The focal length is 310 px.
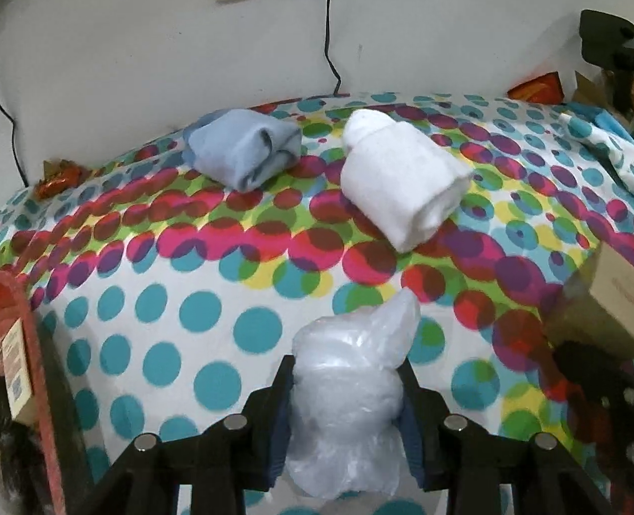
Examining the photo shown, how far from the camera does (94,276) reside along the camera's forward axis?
0.572 feet

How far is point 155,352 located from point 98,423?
57 mm

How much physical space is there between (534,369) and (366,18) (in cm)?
29.0

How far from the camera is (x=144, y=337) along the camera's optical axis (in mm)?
146

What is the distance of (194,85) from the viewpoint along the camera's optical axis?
237 mm

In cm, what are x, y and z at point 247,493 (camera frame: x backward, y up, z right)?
(-9.9, -9.8, -3.2)

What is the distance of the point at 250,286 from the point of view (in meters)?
0.158

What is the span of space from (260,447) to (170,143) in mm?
274

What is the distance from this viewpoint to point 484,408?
0.358 feet

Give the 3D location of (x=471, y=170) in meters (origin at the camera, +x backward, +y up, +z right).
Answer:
(-0.146, 0.049, 0.082)

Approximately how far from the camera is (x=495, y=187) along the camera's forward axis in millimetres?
186

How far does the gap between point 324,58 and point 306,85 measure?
3.2 centimetres

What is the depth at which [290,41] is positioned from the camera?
22.1 cm

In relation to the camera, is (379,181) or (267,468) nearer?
(267,468)

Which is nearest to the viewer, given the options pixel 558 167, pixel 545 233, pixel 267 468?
pixel 267 468

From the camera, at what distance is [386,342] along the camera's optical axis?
9.3cm

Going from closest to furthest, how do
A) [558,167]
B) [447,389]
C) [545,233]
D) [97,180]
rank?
[447,389]
[545,233]
[558,167]
[97,180]

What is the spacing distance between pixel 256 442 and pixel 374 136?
5.57 inches

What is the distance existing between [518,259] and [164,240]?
21.9 cm

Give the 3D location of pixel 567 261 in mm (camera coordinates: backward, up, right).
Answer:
(-146, 1, 156)

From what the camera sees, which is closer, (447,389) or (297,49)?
(447,389)

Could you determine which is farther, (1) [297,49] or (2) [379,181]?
(1) [297,49]

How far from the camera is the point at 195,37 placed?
7.85 inches
